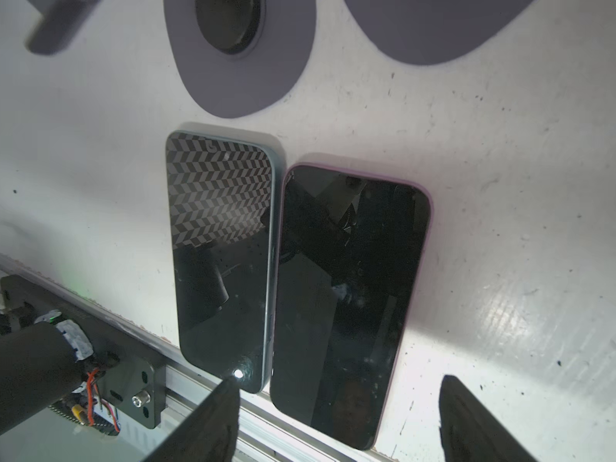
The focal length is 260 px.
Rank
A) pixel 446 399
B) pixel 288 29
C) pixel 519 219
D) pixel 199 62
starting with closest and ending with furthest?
pixel 446 399, pixel 519 219, pixel 288 29, pixel 199 62

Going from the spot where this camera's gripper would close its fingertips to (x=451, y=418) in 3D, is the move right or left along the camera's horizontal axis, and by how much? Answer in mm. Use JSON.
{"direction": "right", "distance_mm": 35}

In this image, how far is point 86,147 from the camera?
0.625 ft

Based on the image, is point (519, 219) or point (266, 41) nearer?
point (519, 219)

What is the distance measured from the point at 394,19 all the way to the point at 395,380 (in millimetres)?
158

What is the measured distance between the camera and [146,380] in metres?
0.21

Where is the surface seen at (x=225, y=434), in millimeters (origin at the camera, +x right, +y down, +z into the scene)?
(-27, 62, 84)

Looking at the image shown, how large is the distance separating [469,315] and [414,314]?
0.078ft

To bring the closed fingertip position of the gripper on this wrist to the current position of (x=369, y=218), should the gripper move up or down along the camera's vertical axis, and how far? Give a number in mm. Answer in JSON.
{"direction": "up", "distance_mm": 59}

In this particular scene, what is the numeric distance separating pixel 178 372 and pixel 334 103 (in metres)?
0.21

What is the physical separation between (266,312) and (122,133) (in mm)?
139

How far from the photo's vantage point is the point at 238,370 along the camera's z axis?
0.574 feet

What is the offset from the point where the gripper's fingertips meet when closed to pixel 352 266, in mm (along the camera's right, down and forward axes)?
(16, -37, 36)

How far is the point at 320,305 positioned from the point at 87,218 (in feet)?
0.62

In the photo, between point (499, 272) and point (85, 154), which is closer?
point (499, 272)

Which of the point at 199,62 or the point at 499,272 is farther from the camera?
the point at 199,62

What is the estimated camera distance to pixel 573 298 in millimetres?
96

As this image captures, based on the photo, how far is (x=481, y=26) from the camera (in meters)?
0.09

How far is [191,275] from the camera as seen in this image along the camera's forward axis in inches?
6.74

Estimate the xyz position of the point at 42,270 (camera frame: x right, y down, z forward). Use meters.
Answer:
(-0.236, 0.034, 0.246)

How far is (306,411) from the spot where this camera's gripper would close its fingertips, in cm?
8.7

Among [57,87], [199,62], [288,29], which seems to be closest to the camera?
[288,29]

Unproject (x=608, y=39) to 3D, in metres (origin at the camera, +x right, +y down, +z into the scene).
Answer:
(0.099, -0.059, 0.080)

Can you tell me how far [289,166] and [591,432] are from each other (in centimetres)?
17.8

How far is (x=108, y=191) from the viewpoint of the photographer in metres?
0.19

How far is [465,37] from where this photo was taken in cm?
9.5

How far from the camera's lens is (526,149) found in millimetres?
94
